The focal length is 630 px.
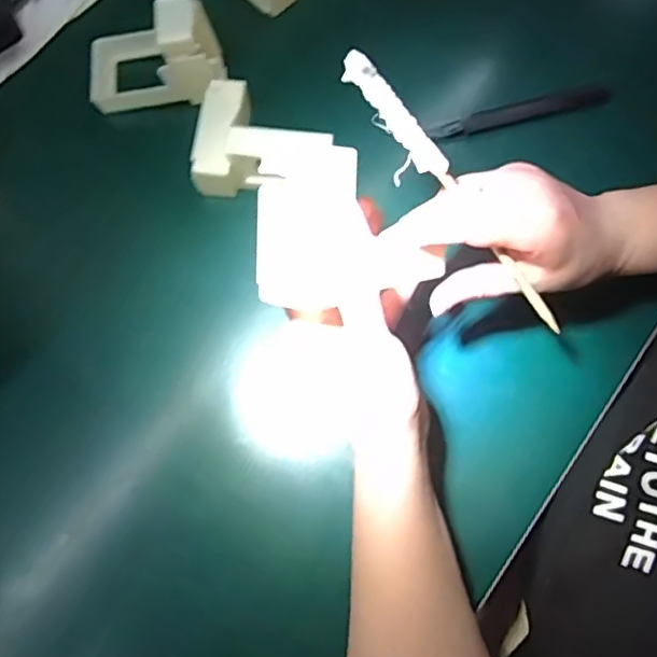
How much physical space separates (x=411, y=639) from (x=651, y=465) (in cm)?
14.9

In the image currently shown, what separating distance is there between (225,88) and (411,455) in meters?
0.291

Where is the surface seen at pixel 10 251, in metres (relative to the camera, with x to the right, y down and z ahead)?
(-0.265, -0.067, 0.533)

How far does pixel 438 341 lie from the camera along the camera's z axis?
44.5cm

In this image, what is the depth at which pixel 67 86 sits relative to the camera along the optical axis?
537mm

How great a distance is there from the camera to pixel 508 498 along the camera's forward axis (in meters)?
0.416

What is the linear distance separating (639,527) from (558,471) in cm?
11.2

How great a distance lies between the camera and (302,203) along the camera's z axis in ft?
1.045

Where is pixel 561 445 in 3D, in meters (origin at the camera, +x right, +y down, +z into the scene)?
(0.155, 0.075, 0.424)

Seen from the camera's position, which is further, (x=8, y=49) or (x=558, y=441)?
(x=8, y=49)

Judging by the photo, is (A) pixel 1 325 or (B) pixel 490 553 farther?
(A) pixel 1 325

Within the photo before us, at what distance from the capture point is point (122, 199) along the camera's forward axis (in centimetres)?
57.2

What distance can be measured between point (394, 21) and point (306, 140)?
0.449 m

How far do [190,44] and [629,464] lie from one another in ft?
1.230

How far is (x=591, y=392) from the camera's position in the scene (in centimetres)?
43.0

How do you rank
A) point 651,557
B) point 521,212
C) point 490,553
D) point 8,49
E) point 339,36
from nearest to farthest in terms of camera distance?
point 651,557 → point 521,212 → point 490,553 → point 8,49 → point 339,36

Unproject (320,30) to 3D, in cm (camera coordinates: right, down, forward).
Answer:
(-0.7, -27.6, 55.8)

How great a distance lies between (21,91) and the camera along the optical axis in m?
0.523

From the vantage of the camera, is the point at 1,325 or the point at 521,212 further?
the point at 1,325

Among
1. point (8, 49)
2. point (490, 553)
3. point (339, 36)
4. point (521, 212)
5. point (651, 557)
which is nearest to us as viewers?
point (651, 557)

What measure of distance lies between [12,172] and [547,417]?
0.470 m

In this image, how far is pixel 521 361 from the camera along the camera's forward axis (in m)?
0.439

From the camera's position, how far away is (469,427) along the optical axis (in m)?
0.431
